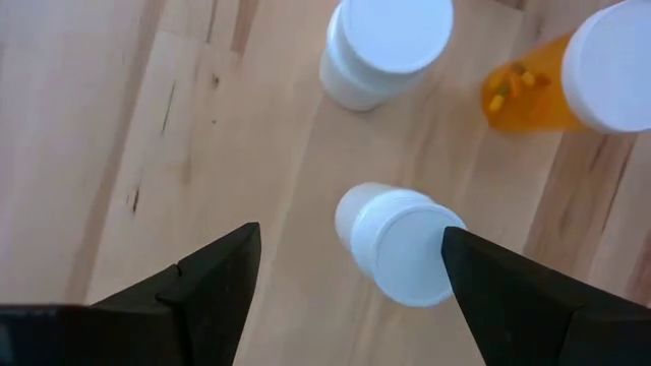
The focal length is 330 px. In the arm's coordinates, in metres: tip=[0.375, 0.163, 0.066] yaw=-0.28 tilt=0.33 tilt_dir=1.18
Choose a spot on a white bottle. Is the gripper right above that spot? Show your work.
White bottle: at (399, 249)
Spot straight below the gripper: (357, 242)
Gap right in the picture ≈ 0.013 m
Gap up in the picture ≈ -0.001 m
Picture right, in the arm's axes = (cos(yaw), sin(yaw)) = (cos(-0.28), sin(-0.28)) = (0.961, -0.276)
Picture up, in the arm's axes = (-sin(yaw), cos(yaw)) = (0.276, 0.961)
Move = gap right × picture right + gap up × picture up = 0.013 × (0.961, -0.276) + (-0.001) × (0.276, 0.961) = (0.012, -0.005) m
Goal = tip + move = (0.375, 0.163) + (0.012, -0.005) = (0.387, 0.158) m
Distance to move = √(0.012² + (-0.005)²) = 0.013 m
Lined up (within 0.02 m)? 0.013 < 0.02, so yes
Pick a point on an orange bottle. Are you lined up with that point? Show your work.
Orange bottle: at (549, 77)
Spot straight below the gripper: (357, 242)
Gap right in the picture ≈ 0.075 m
Gap up in the picture ≈ 0.060 m
Picture right, in the arm's axes = (cos(yaw), sin(yaw)) = (cos(-0.28), sin(-0.28)) = (0.961, -0.276)
Picture up, in the arm's axes = (-sin(yaw), cos(yaw)) = (0.276, 0.961)
Move = gap right × picture right + gap up × picture up = 0.075 × (0.961, -0.276) + 0.060 × (0.276, 0.961) = (0.089, 0.037) m
Goal = tip + move = (0.375, 0.163) + (0.089, 0.037) = (0.464, 0.200) m
Distance to move = √(0.089² + 0.037²) = 0.096 m
Lined up (within 0.02 m)? 0.096 ≥ 0.02, so no
